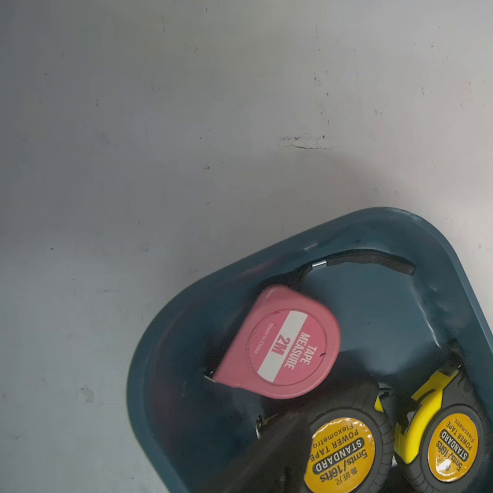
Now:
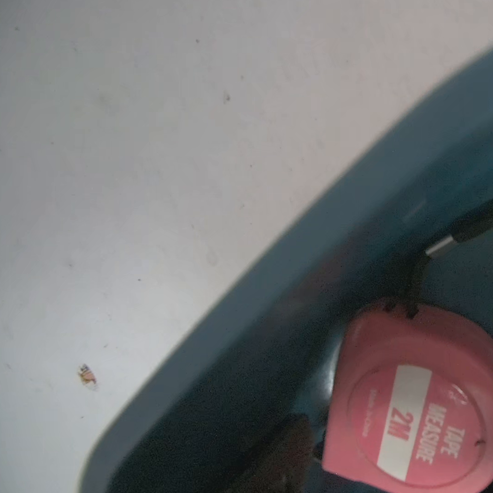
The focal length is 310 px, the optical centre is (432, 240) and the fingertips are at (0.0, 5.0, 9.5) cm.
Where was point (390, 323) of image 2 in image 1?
[289, 291]
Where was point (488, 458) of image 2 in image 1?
[324, 364]
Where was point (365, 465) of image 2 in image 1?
[248, 374]
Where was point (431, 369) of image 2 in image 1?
[307, 314]
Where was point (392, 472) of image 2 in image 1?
[266, 376]
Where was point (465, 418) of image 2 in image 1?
[318, 340]
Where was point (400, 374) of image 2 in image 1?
[289, 316]
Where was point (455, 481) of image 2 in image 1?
[303, 379]
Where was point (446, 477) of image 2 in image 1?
[299, 377]
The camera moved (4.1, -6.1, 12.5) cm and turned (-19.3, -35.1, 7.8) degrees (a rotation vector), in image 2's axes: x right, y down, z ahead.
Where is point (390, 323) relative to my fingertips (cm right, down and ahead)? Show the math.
Match in image 1: (289, 291)
Lens distortion: small
Corrected for the turn = (289, 291) rotated by (19.3, 35.1, -7.8) degrees = (490, 187)
Shift in y = 187 − 323 = -136 px
Pixels from centre = 187 − 240 = -53 px
Depth = (focal length × move down − pixels from centre × move ahead) ÷ shift = (310 × (-6.1) − (-53) × 12.5) ÷ (-136) = (-1891 − (-662.5)) ÷ (-136) = -1228.5 ÷ (-136) = 9.0 cm
Right of the camera = (x − centre x) × depth ÷ focal length = (390 − 432) × 9.0 ÷ 310 = -1.2 cm
Down from the camera = (y − centre y) × depth ÷ focal length = (323 − 240) × 9.0 ÷ 310 = 2.4 cm
Offset = (right, down, depth) − fingertips = (-1.2, 2.4, 9.0) − (0.0, 5.0, 9.5) = (-1.2, -2.6, -0.5) cm
Would closing now pinch that exact spot? no
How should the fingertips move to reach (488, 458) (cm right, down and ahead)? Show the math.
Match in image 1: (324, 364)
Lens distortion: small
Corrected for the turn = (324, 364) rotated by (19.3, 35.1, -7.8) degrees = (532, 250)
Shift in y = 250 − 458 = -208 px
Pixels from centre = 250 − 240 = 10 px
Depth = (focal length × move down − pixels from centre × move ahead) ÷ shift = (310 × (-6.1) − 10 × 12.5) ÷ (-208) = (-1891 − 125) ÷ (-208) = -2016 ÷ (-208) = 9.7 cm
Right of the camera ≈ 1.7 cm
Down from the camera ≈ 6.4 cm
Offset = (right, down, depth) − fingertips = (1.7, 6.4, 9.7) − (0.0, 5.0, 9.5) = (1.7, 1.4, 0.2) cm
Would closing now pinch that exact spot? maybe
